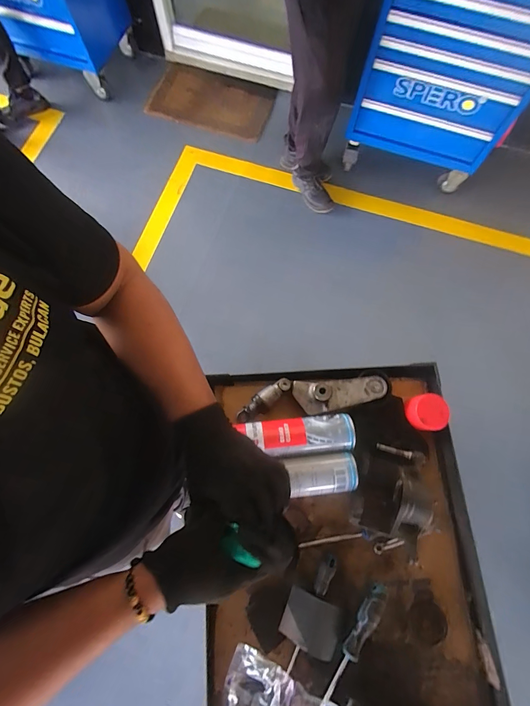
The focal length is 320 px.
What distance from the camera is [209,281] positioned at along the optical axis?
7.311ft

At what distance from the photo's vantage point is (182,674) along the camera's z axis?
115.9cm

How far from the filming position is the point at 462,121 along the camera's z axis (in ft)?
4.746

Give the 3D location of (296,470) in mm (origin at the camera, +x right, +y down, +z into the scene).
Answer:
(53, 199, 541)

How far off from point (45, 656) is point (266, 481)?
0.246 metres

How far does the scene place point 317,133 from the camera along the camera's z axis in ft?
4.705

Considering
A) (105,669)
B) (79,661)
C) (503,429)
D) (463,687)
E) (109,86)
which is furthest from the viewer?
(109,86)

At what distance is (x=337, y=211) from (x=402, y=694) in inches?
71.44

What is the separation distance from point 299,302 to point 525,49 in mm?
1387

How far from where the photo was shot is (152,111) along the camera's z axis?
1976 mm

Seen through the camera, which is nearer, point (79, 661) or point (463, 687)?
point (79, 661)

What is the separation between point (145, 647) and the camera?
1186 mm

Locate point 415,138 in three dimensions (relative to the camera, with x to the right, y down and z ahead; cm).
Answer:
(73.8, -105.4, 156.7)

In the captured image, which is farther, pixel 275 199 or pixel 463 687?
pixel 275 199

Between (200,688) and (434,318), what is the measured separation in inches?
77.35

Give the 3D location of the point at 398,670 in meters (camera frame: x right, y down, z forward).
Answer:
(0.214, 0.510, 0.512)

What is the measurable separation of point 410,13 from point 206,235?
1.418 metres

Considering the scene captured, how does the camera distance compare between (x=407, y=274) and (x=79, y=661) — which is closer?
(x=79, y=661)

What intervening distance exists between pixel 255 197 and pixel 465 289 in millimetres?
1293

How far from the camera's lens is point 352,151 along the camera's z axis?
172.7 centimetres

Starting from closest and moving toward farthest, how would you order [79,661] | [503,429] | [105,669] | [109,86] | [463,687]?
[79,661] < [463,687] < [105,669] < [503,429] < [109,86]

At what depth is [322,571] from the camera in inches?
21.04

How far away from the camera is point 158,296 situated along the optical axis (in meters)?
0.415
